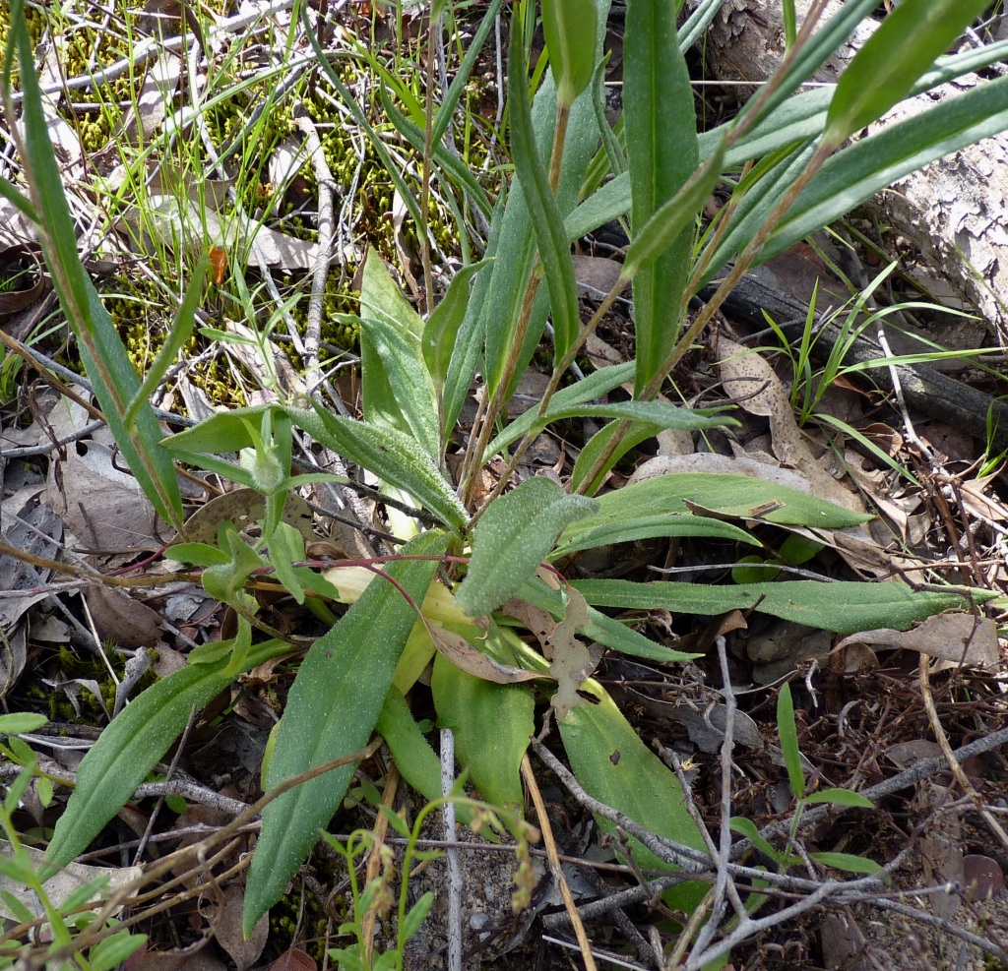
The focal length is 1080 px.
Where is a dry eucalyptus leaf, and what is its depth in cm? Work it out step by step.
Pixel: (941, 639)
Edge pixels: (845, 637), (996, 641)
Span in pixels = √((996 − 845)² + (641 − 637)²) = 151 px
Physical span ≈ 4.6 cm
Depth = focal length × physical span / span in pixels = 1080 × 4.6 / 151 = 32.9 cm
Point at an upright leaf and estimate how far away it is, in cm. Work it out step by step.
Pixel: (334, 720)
Edge pixels: (246, 932), (427, 533)
Span in pixels = √((427 − 246)² + (932 − 533)²) = 438 px
Physical span ≈ 11.3 cm
Depth = focal length × physical span / span in pixels = 1080 × 11.3 / 438 = 27.9 cm
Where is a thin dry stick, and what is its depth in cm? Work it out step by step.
Pixel: (323, 241)
Edge pixels: (300, 101), (310, 392)
Span in pixels = √((310 − 300)² + (392 − 101)²) = 291 px
Physical span ≈ 10.5 cm
Depth = focal length × physical span / span in pixels = 1080 × 10.5 / 291 = 39.0 cm
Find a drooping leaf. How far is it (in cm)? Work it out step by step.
Pixel: (787, 601)
Edge pixels: (573, 583), (990, 598)
Span in pixels = √((990 − 573)² + (598 − 583)²) = 417 px
Physical span ≈ 12.3 cm
Depth = focal length × physical span / span in pixels = 1080 × 12.3 / 417 = 31.9 cm
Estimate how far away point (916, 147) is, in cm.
24.2
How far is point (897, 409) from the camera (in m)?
0.404
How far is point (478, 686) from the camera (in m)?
0.304
